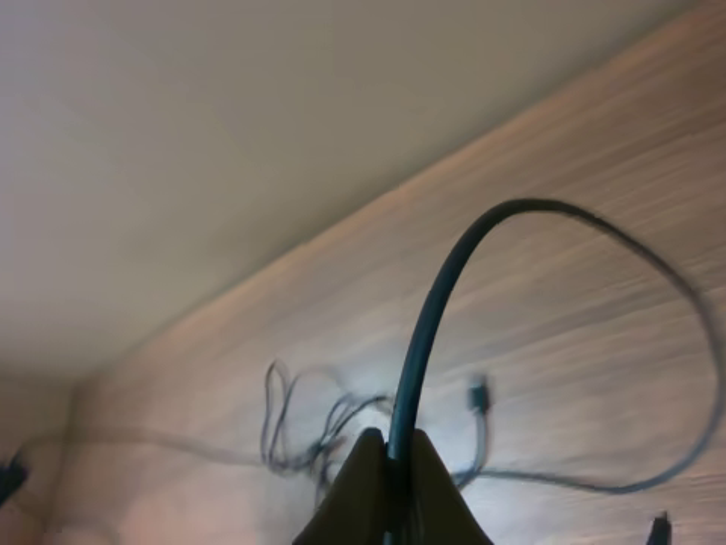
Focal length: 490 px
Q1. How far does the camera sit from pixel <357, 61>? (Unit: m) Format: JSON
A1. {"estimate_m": 0.440}

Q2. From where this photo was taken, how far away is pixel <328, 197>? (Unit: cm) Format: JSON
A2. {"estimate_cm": 60.2}

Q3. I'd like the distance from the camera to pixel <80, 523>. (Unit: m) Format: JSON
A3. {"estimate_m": 0.811}

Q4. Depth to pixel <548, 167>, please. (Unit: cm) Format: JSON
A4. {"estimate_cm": 44.1}

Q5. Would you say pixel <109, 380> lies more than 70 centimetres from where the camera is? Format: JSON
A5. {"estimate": true}

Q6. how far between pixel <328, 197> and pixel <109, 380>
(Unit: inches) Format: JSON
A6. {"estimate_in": 24.0}

